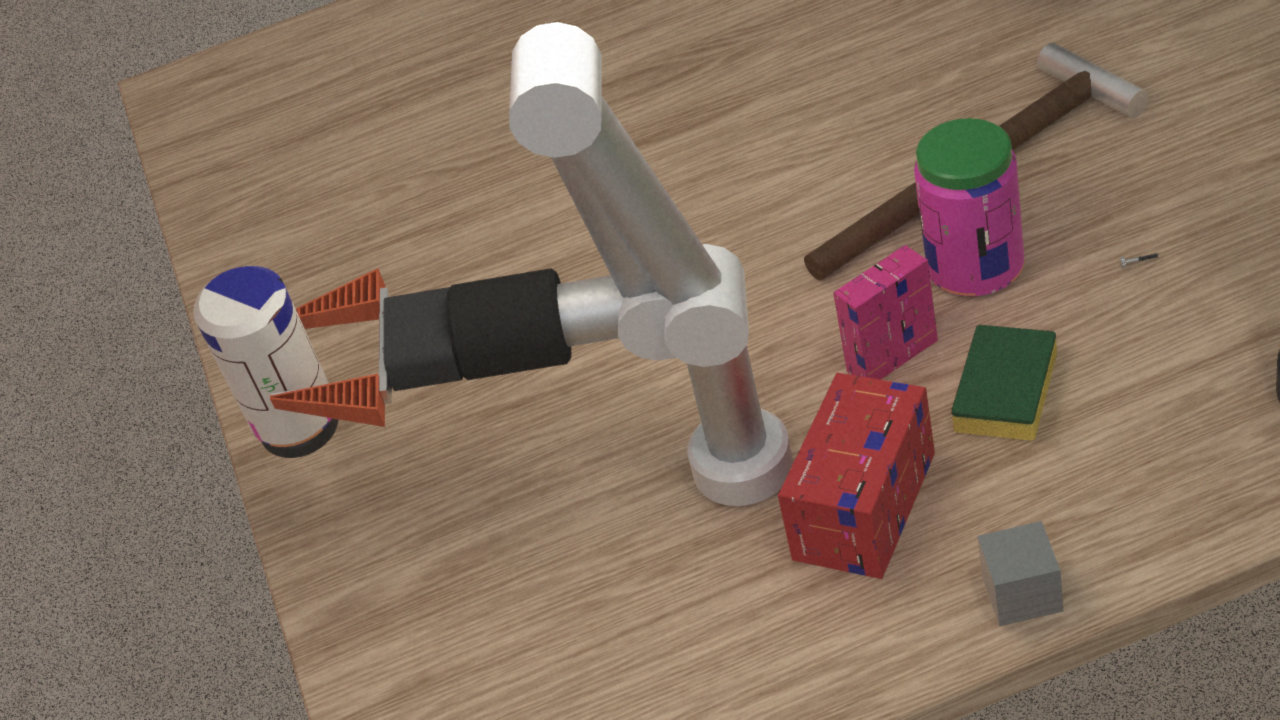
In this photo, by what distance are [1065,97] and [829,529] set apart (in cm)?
53.8

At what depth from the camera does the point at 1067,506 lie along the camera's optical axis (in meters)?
1.463

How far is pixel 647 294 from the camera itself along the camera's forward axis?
140.2 cm

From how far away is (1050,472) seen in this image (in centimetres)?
148.9

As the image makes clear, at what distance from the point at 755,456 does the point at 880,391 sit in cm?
10.8

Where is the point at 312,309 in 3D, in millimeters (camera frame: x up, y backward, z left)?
(38, -1488, 244)

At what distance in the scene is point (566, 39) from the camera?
1.285 meters

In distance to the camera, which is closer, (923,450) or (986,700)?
(986,700)

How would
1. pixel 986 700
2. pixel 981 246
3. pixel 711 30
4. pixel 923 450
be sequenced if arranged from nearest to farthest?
1. pixel 986 700
2. pixel 923 450
3. pixel 981 246
4. pixel 711 30

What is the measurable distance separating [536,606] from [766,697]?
0.655 feet

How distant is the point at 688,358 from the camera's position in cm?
141.9

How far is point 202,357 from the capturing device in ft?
5.809

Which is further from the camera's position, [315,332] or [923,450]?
[315,332]

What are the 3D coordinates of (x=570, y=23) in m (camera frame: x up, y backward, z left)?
(0.342, -2.029, 0.071)

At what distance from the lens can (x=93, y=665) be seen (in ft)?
8.663

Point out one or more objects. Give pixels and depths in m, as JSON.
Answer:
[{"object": "jar", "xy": [969, 207], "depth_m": 1.562}, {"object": "sponge", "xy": [1004, 382], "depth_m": 1.528}]

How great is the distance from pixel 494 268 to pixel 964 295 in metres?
0.423

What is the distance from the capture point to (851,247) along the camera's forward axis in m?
1.679
